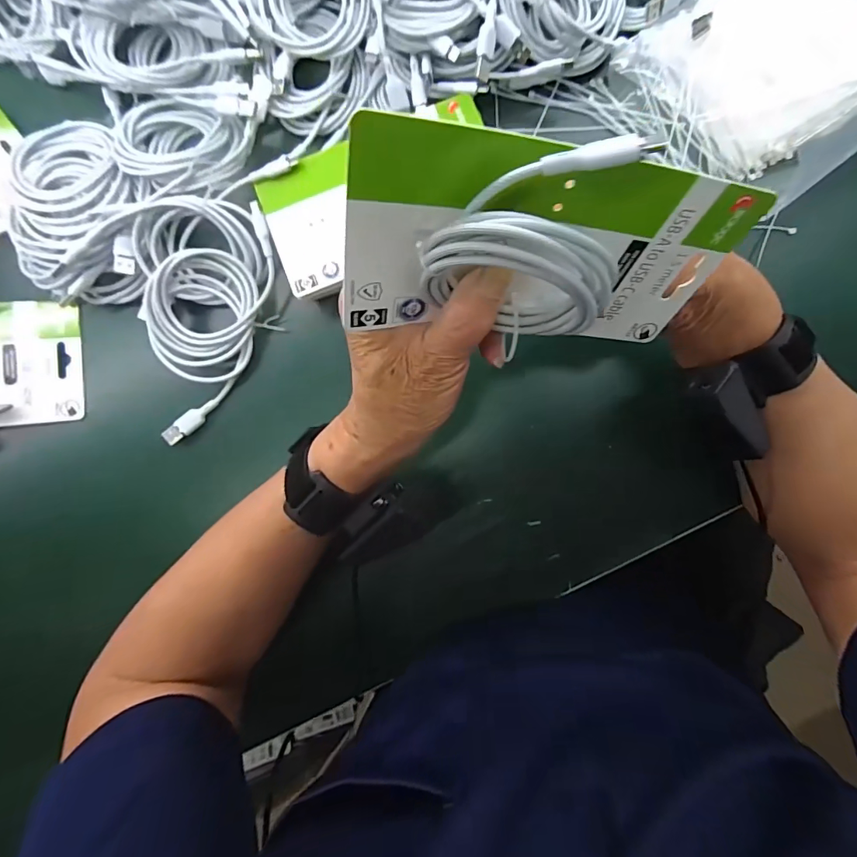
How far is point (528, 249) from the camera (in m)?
0.166
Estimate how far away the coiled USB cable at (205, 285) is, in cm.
36.3
